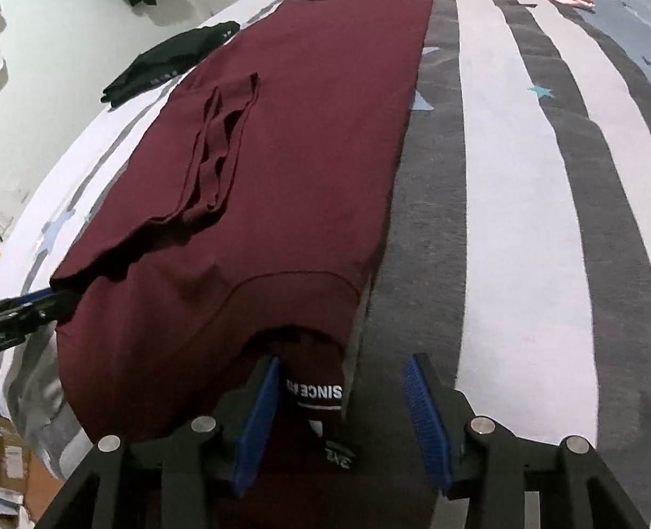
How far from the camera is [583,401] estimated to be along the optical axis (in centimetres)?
8.8

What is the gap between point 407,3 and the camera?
353 mm

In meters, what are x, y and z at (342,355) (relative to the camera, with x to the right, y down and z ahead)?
(0.006, 0.033, 0.116)

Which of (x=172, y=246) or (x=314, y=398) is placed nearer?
(x=314, y=398)

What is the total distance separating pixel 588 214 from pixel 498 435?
4.97 inches

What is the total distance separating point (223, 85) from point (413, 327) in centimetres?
27.1

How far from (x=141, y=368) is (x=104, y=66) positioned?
226.5 centimetres

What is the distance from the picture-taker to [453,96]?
197 mm

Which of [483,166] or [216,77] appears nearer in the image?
[483,166]

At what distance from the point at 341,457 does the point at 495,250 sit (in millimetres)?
106

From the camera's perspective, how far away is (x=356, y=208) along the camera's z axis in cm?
15.7

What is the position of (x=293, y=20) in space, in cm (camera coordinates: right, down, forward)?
(-5.4, -37.4, 40.5)

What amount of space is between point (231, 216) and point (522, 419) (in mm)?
167

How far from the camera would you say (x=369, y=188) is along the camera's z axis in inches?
6.38

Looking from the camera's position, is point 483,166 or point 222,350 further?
point 483,166

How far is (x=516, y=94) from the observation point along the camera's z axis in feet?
0.606

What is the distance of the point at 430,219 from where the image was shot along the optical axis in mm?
148

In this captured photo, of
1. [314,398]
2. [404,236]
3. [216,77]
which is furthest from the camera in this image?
[216,77]

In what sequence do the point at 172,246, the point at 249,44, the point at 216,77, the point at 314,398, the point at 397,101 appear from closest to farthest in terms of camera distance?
the point at 314,398 < the point at 172,246 < the point at 397,101 < the point at 216,77 < the point at 249,44

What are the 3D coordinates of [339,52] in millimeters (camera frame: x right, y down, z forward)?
(11, -206, 274)

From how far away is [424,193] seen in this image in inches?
6.16

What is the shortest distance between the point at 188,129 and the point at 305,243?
179 millimetres

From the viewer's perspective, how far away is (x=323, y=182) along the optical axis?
17.1 centimetres
